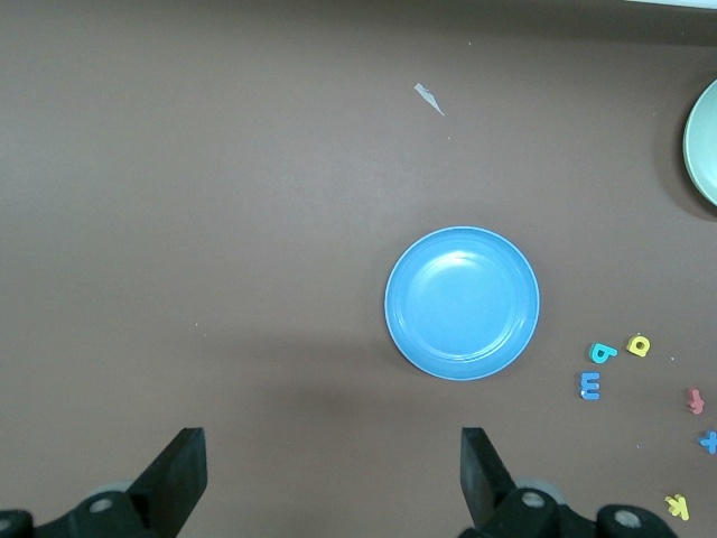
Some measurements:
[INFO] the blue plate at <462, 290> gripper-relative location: right by 14.0 cm; up by 0.5 cm; forward by 40.2 cm
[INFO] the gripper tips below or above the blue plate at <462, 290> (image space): below
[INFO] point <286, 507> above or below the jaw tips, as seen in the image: below
